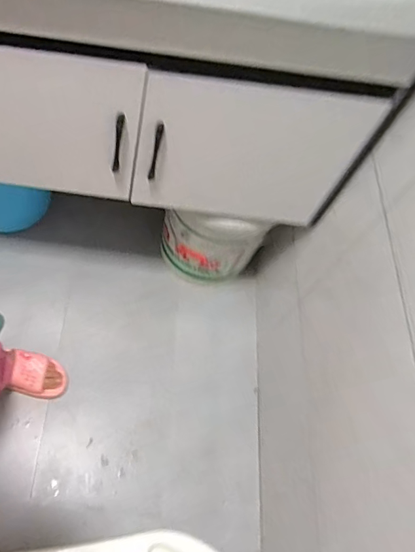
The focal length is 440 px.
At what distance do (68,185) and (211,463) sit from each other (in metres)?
0.701

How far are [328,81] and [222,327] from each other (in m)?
0.596

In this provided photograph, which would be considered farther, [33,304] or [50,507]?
[33,304]

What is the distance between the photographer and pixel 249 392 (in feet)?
3.555

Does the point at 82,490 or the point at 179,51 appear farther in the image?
the point at 82,490

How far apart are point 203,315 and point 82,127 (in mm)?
568

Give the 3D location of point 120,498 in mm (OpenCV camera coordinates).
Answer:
(-207, 516, 969)

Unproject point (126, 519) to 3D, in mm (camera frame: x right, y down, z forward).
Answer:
(-190, 556, 952)

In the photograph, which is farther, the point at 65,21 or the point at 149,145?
the point at 149,145

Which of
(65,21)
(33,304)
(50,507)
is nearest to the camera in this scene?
(65,21)

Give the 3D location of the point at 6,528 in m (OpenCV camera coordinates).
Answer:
(-0.449, 0.566, 0.872)

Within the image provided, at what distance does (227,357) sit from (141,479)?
1.169 ft

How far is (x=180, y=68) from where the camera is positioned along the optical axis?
693 mm

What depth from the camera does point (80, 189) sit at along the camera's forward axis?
89.7cm

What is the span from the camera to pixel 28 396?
39.79 inches

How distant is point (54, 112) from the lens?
738 mm

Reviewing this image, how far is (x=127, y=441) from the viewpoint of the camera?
102.7 cm

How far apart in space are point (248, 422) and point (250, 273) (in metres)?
0.380

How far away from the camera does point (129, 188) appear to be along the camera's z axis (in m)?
0.887

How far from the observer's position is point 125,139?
2.574 feet

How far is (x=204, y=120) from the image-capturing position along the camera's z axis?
765 mm

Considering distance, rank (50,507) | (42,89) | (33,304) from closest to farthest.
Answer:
1. (42,89)
2. (50,507)
3. (33,304)

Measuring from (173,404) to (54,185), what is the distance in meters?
0.585
